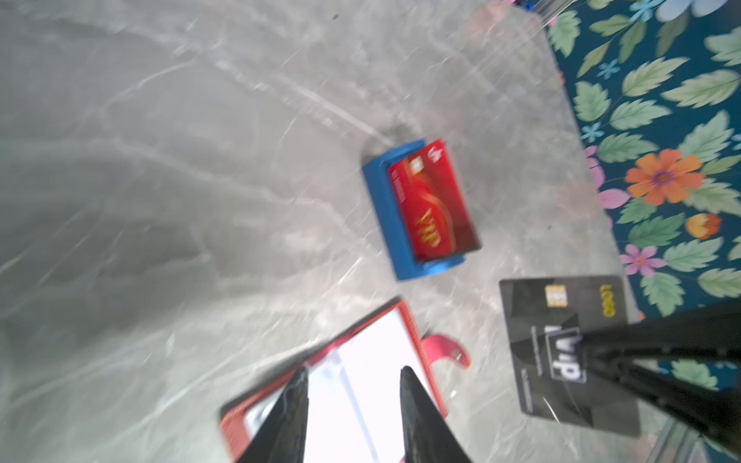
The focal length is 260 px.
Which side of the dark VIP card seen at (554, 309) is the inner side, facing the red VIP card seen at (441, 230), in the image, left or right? left
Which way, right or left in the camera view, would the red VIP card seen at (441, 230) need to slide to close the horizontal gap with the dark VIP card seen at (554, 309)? right
